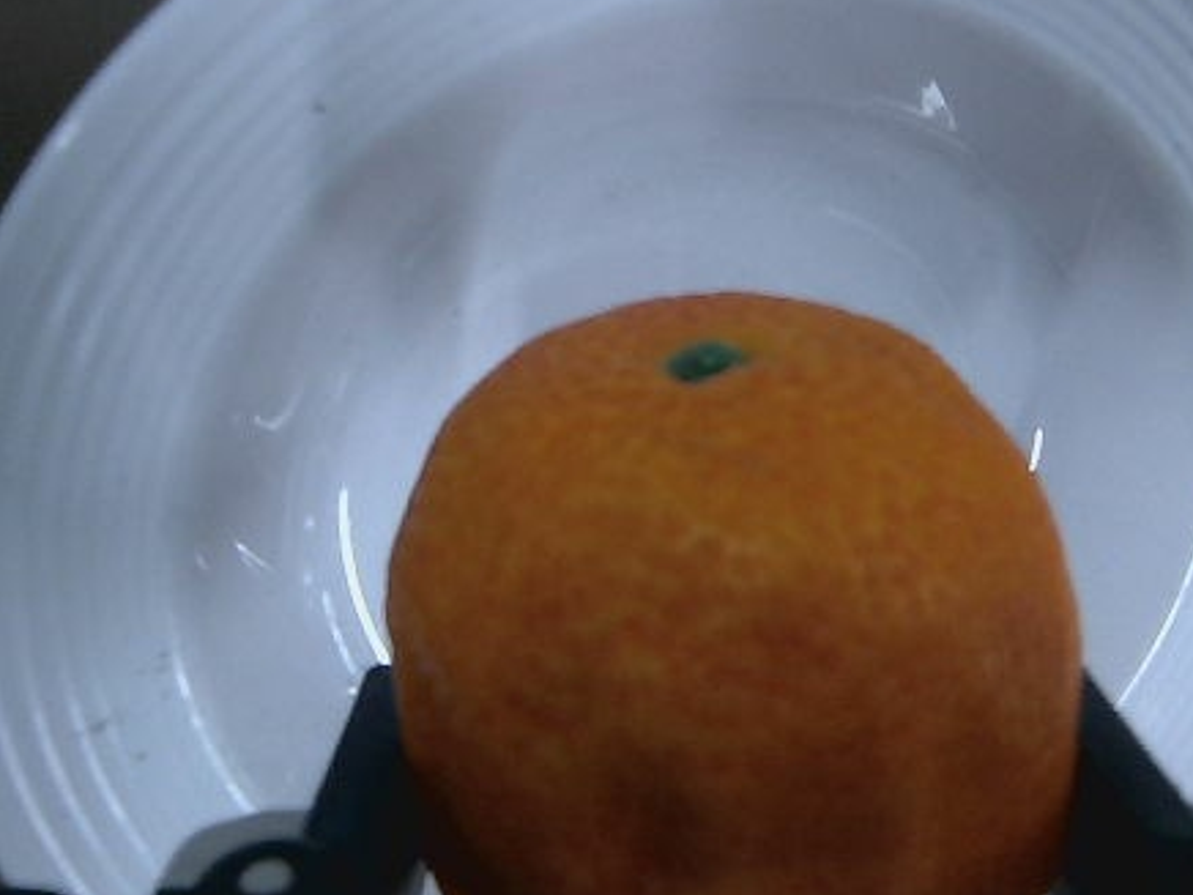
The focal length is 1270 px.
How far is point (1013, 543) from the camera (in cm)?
12.3
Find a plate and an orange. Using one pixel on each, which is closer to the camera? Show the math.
Plate: at (857, 28), depth ≈ 16.9 cm
Orange: at (734, 619), depth ≈ 11.0 cm
Comparison: 11.0 < 16.9
Closer: orange
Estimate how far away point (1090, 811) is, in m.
0.13
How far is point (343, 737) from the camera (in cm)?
13.4
